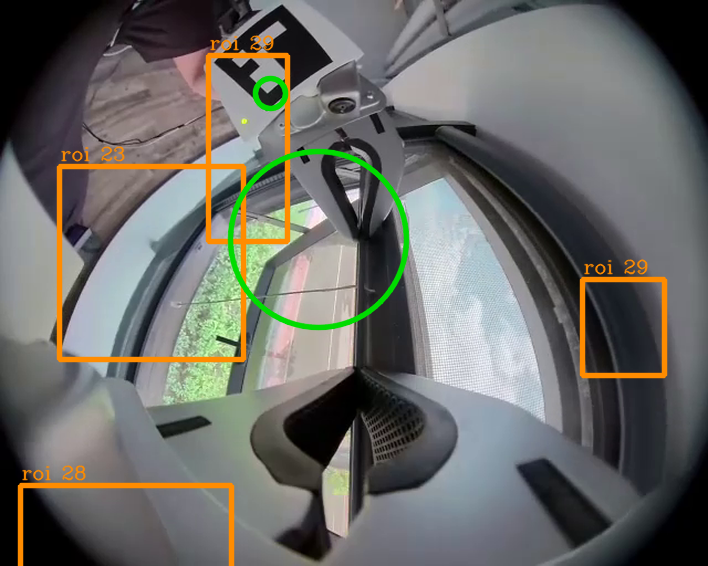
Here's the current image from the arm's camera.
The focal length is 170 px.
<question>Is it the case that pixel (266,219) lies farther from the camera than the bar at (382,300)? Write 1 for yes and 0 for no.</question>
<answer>1</answer>
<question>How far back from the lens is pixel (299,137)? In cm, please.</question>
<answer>10.0 centimeters</answer>
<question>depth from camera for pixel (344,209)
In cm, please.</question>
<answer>14.2 centimeters</answer>
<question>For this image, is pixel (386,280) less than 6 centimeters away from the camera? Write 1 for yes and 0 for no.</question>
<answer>0</answer>
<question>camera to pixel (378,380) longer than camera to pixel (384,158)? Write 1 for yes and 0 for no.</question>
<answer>0</answer>
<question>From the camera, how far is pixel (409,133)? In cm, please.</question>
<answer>31.0 centimeters</answer>
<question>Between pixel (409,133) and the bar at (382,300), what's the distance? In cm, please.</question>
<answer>43.5 centimeters</answer>
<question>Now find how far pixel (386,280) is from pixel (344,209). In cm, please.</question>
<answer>7.3 centimeters</answer>
